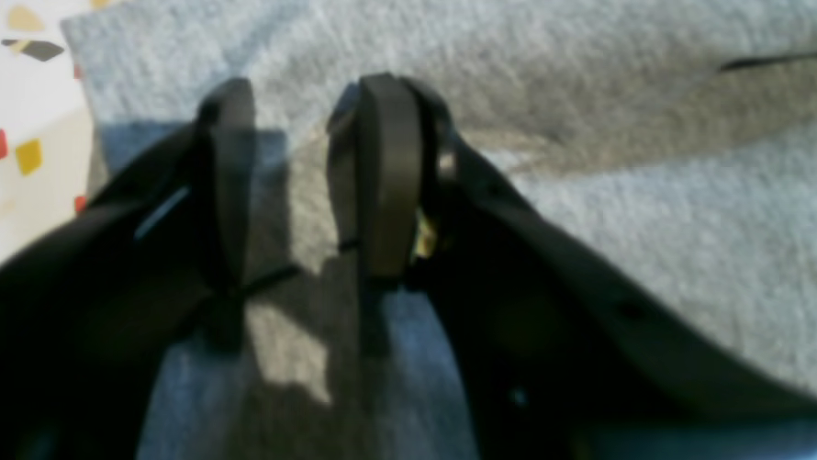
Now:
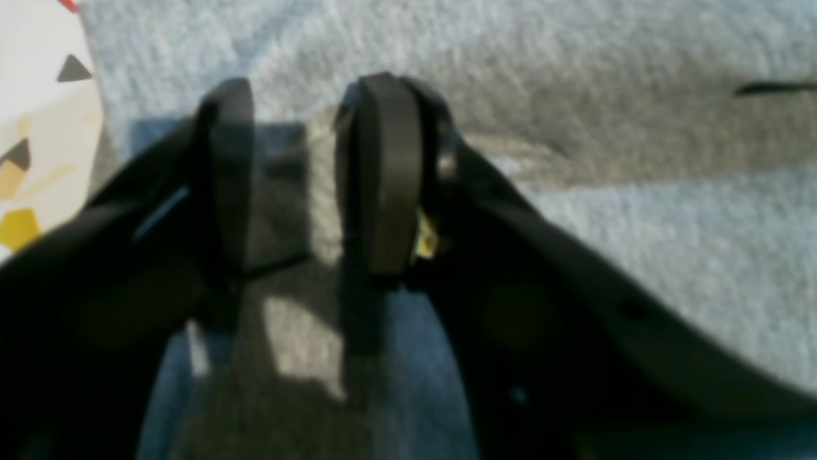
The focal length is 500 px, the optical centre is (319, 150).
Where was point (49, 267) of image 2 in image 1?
on the gripper
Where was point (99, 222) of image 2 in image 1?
on the gripper
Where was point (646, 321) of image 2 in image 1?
on the gripper
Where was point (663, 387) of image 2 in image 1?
on the gripper
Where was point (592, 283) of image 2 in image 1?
on the gripper
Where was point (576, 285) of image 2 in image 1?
on the gripper
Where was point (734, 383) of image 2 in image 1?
on the gripper
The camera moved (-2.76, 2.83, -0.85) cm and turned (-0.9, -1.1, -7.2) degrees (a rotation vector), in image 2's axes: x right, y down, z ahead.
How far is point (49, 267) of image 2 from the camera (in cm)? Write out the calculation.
Same point in image 1: it moves with the camera, so can't triangulate
Estimated depth ≈ 6.3 cm
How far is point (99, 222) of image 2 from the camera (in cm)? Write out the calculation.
Same point in image 1: it moves with the camera, so can't triangulate
Estimated depth ≈ 7.2 cm
